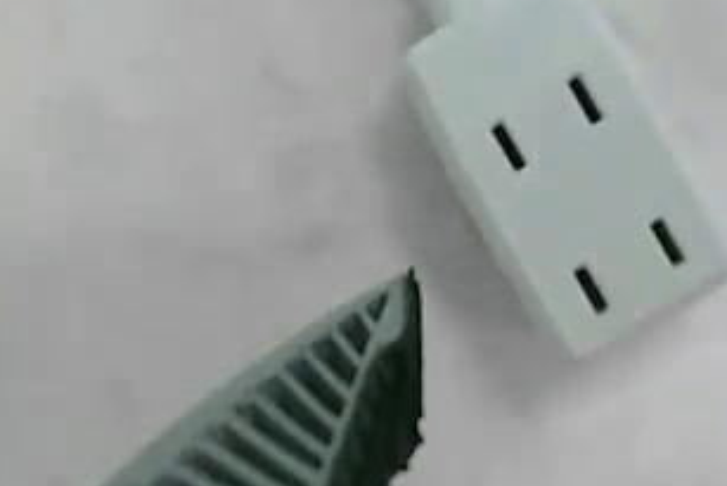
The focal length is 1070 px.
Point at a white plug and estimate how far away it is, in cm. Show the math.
Position in the image: (569, 178)
Opposite edges: (460, 190), (640, 94)
Span in pixels = sqrt((640 - 460)^2 + (190 - 94)^2) = 204 px
Physical span: about 2.8 cm
Distance = focal length * physical span / span in pixels = 1070 * 2.8 / 204 = 14.7 cm
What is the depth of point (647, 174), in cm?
14.8
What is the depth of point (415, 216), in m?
0.149
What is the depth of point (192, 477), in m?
0.096
